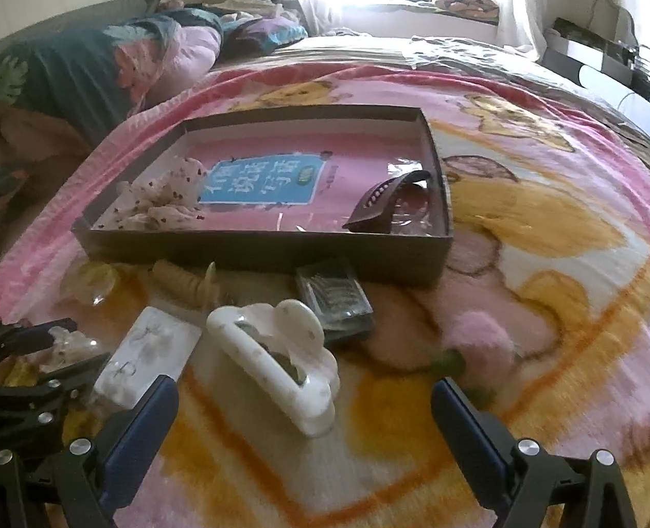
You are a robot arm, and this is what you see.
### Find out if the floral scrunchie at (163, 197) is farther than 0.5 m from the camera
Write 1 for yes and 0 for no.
0

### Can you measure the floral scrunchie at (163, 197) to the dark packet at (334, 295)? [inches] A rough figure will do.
About 7 in

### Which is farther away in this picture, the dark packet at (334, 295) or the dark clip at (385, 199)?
The dark clip

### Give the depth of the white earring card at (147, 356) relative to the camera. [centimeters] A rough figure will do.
About 14 cm

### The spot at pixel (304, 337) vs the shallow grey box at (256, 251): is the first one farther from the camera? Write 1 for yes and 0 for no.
0

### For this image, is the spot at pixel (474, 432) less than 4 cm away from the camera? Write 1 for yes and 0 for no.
0

